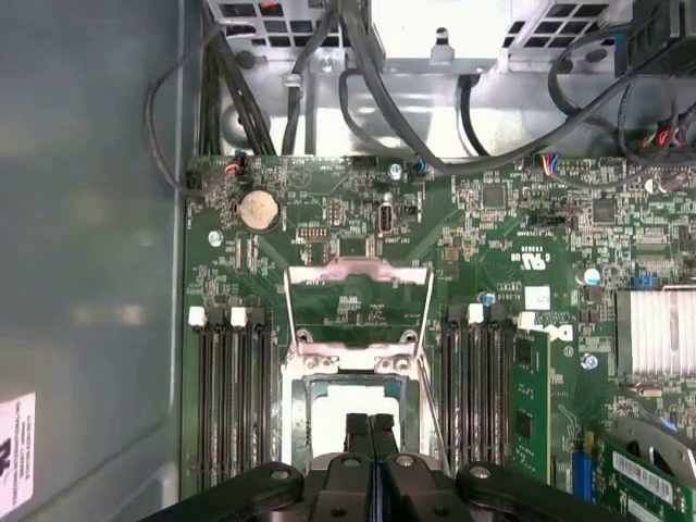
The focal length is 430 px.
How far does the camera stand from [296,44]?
0.233 m

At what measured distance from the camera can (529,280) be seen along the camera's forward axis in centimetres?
22.4

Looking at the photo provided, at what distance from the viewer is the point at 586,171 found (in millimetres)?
226

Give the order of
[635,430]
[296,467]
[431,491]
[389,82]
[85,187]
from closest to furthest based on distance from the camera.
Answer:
[431,491] < [85,187] < [635,430] < [296,467] < [389,82]

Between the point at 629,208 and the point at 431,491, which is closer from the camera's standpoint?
the point at 431,491

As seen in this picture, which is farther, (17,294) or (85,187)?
(85,187)

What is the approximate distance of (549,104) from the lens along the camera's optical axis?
0.793 ft

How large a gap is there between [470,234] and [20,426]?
0.198 metres

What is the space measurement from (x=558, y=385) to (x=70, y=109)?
0.241 m

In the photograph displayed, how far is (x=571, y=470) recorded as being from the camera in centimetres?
21.9

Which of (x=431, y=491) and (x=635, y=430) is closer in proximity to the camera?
(x=431, y=491)

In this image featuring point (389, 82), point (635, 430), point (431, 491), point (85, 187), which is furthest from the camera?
point (389, 82)

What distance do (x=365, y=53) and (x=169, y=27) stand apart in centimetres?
11.6

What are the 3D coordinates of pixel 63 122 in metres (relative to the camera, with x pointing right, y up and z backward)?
(-0.086, 0.044, -0.130)

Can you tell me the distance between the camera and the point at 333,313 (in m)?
0.224

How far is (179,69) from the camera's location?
0.219 meters

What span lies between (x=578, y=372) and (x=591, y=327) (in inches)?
0.95

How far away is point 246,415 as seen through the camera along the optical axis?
8.67 inches

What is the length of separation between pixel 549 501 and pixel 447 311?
120mm

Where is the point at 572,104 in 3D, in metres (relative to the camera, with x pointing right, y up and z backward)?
(0.114, 0.080, -0.214)

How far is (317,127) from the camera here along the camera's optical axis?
24.3 cm

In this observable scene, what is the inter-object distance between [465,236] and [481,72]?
3.51 inches

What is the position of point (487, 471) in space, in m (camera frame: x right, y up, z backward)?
(0.036, -0.051, -0.107)
